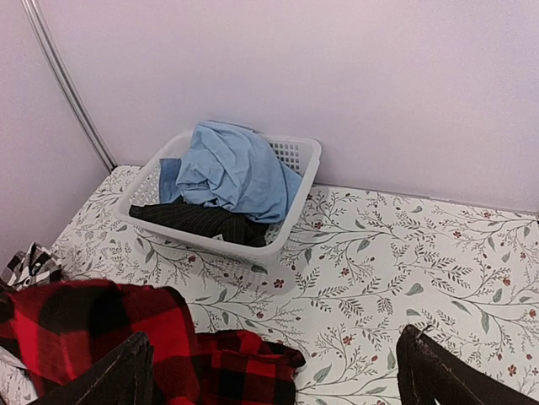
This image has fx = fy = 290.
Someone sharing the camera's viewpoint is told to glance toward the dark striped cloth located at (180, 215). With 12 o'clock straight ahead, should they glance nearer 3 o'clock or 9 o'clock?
9 o'clock
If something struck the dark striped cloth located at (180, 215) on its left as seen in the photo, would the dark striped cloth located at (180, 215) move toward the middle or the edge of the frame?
the middle
